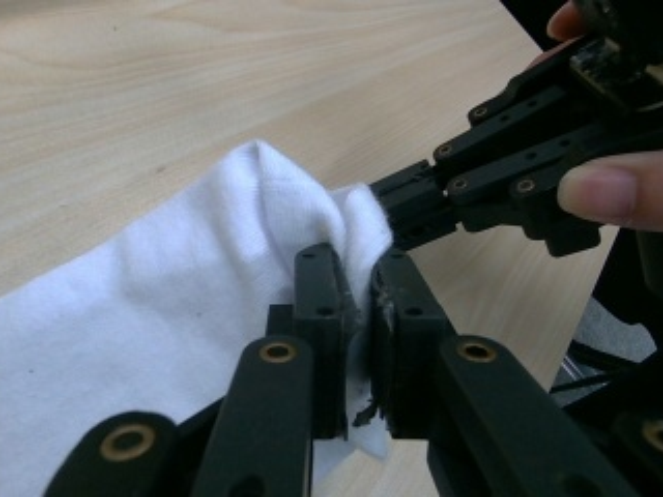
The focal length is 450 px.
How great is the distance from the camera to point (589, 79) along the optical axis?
0.14 m

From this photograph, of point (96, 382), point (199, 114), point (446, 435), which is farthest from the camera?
point (199, 114)

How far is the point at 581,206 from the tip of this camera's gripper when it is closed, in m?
0.07

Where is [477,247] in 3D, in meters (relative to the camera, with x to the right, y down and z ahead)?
(0.082, -0.001, 0.256)

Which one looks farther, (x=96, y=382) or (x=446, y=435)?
(x=96, y=382)

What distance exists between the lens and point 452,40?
349 millimetres

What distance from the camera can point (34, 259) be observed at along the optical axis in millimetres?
135

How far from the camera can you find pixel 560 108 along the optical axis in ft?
0.51

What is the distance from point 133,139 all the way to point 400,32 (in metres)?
0.22

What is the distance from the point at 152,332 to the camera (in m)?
0.13

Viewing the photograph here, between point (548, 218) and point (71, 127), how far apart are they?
6.57 inches

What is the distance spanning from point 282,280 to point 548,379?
18.3 centimetres

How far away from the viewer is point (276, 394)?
6.0 centimetres

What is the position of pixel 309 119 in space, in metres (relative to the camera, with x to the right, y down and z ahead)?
(-0.011, -0.066, 0.229)

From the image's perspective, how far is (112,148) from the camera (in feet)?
0.54

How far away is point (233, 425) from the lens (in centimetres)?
5.5

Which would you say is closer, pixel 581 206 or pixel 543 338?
pixel 581 206

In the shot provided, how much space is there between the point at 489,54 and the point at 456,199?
0.28 metres

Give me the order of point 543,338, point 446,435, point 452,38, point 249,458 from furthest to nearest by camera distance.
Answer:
point 452,38
point 543,338
point 446,435
point 249,458

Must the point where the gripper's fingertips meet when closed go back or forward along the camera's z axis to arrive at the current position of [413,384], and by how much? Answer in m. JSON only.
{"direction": "back", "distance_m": 0.037}

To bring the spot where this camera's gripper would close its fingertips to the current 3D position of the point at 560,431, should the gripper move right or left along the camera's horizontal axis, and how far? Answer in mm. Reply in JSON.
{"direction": "right", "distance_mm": 22}

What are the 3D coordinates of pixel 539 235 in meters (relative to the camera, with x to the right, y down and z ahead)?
(0.067, -0.004, 0.147)

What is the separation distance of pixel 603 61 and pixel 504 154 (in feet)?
0.13

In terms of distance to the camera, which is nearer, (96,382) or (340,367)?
(340,367)

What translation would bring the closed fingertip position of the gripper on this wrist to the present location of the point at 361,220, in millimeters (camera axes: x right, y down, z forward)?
(3, -15, 3)

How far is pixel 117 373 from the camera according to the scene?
0.12 m

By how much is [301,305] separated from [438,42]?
0.31 meters
